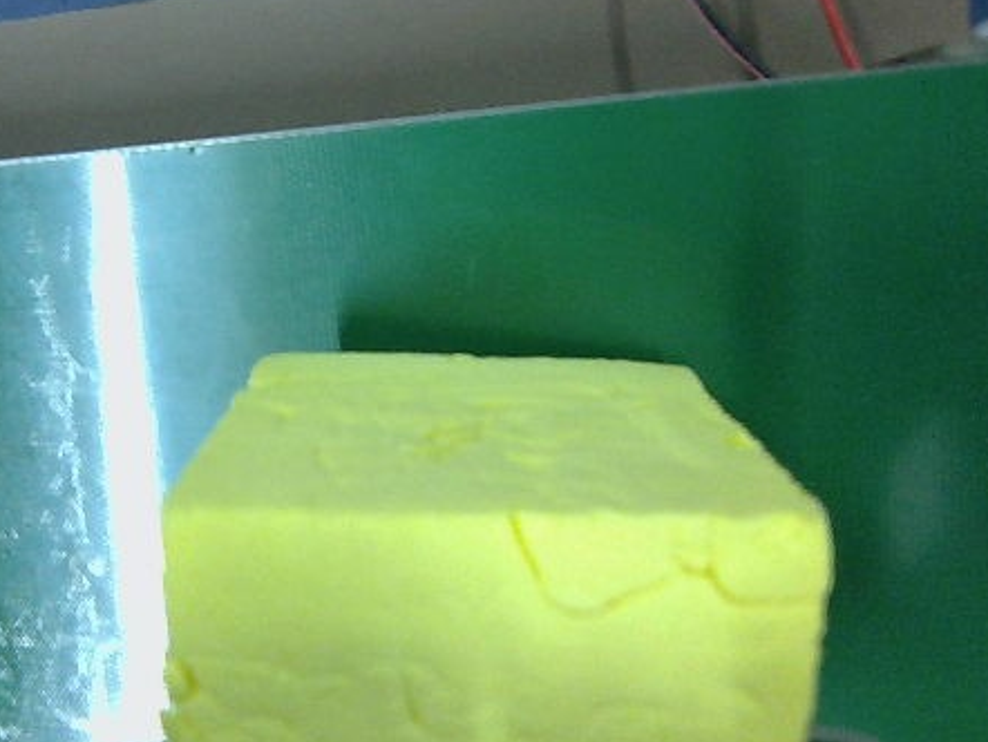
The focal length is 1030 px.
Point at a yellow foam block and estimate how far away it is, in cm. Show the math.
Position in the image: (483, 595)
Edges: (166, 592), (825, 592)
Span in the image = 825 - 166 = 659 px
Real span ≈ 6.5 cm
Distance = focal length × real span / span in the image = 1030 × 6.5 / 659 = 10.2 cm
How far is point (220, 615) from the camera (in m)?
0.102
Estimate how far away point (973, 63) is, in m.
0.136
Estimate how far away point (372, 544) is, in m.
0.100
